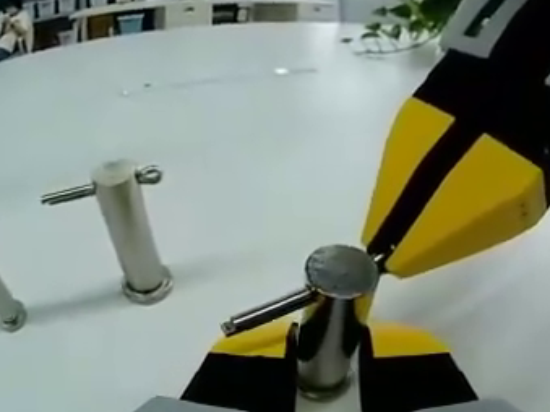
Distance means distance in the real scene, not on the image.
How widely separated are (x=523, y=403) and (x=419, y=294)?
79mm

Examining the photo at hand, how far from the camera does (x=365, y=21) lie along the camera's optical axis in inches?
47.75

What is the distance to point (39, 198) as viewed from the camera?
0.21 m

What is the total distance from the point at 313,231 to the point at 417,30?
624 mm

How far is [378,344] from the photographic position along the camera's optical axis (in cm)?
8.7

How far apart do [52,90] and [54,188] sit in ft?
1.02

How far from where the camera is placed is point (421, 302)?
15.5cm

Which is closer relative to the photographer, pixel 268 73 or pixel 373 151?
pixel 373 151

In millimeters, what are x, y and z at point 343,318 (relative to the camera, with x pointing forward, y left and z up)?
(86, -17, -30)

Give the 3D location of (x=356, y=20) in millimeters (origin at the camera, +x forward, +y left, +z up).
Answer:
(1202, -310, 739)

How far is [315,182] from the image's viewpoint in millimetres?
243

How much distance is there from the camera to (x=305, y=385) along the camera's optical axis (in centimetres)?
11.5

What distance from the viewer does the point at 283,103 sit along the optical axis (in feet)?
1.23

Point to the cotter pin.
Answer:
(265, 307)

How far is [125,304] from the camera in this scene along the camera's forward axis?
151 millimetres

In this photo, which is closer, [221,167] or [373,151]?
[221,167]

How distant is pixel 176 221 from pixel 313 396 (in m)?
0.13

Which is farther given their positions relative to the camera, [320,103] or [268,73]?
[268,73]
